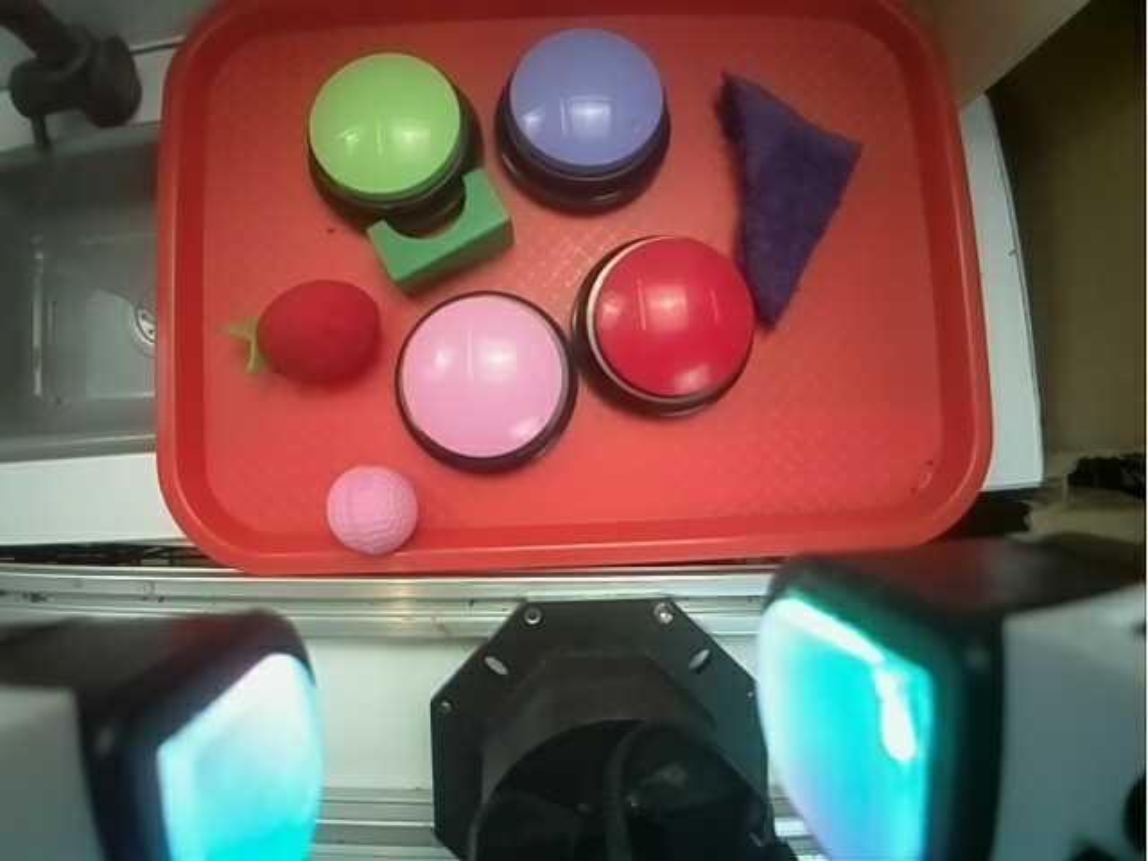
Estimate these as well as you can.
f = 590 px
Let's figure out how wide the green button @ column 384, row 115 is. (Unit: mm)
75 millimeters

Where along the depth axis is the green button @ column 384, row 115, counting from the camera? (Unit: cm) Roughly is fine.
I'd estimate 28 centimeters.

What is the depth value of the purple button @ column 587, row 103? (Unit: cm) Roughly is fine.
Around 28 centimeters.

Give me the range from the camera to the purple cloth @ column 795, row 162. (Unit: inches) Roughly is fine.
About 11 inches.

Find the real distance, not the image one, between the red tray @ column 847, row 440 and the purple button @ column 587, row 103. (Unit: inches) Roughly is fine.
Around 8 inches.

